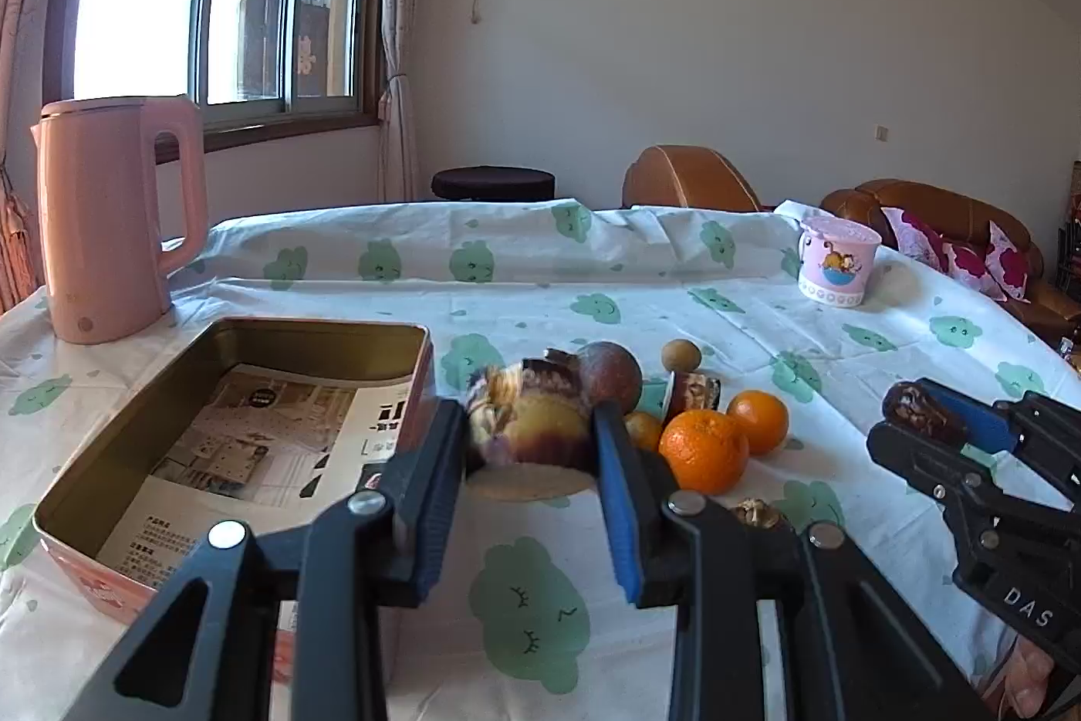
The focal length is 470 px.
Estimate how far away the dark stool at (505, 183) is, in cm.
218.2
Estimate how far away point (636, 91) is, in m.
2.333
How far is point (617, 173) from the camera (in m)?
2.511
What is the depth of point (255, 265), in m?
0.418
